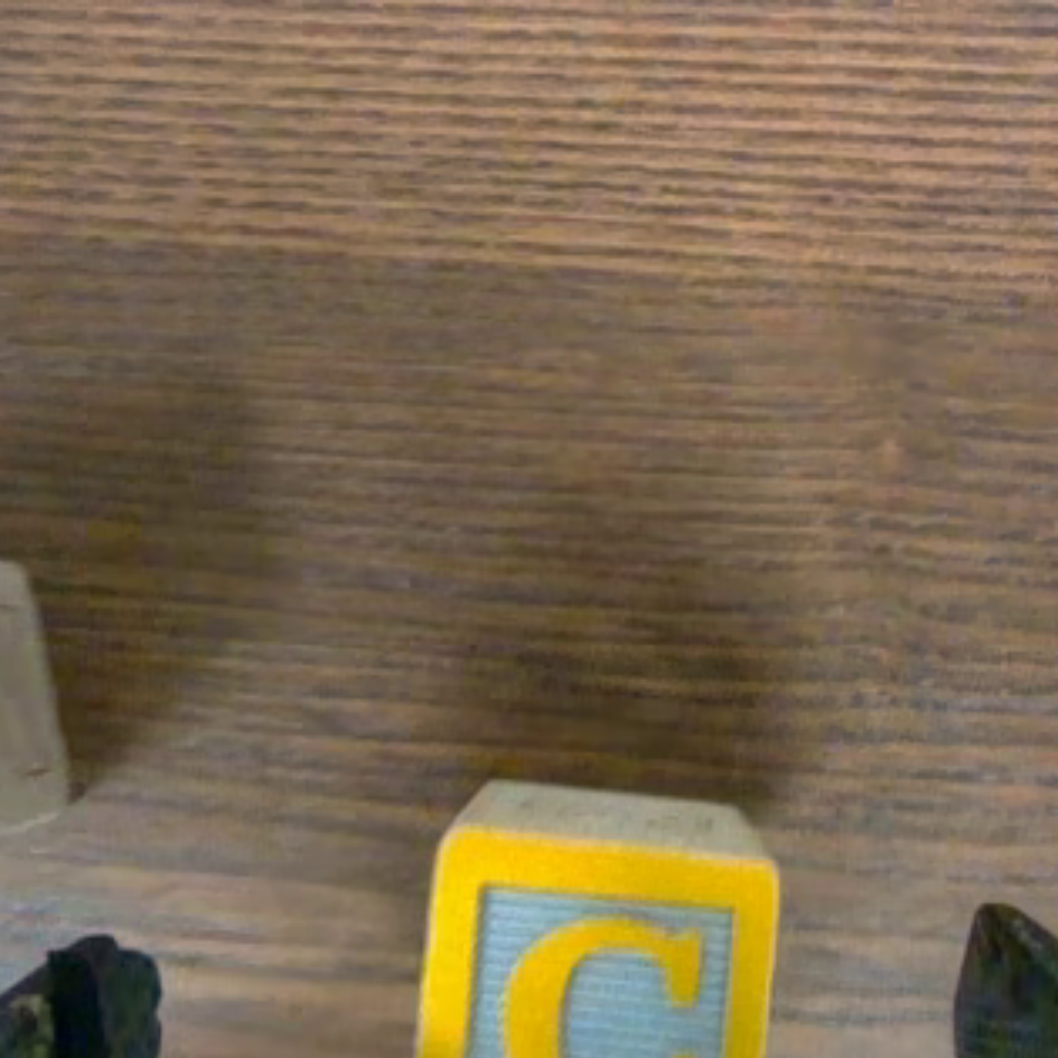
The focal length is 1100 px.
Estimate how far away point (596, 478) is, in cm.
13.0
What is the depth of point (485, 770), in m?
0.13
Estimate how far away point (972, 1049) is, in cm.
9.3
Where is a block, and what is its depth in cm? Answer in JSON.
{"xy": [602, 908], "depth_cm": 9.4}
